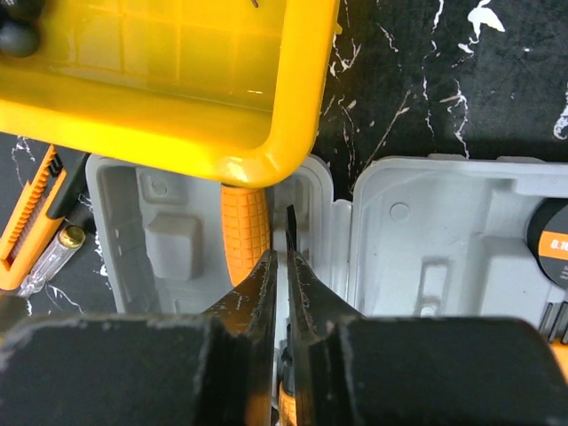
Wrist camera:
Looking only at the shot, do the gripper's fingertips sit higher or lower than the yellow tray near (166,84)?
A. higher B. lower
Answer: B
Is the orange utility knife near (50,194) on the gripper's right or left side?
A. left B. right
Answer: A
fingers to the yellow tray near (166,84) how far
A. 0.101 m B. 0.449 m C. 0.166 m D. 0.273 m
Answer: A
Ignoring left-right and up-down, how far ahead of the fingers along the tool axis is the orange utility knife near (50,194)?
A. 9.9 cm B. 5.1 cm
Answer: B
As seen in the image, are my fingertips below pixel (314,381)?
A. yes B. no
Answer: B
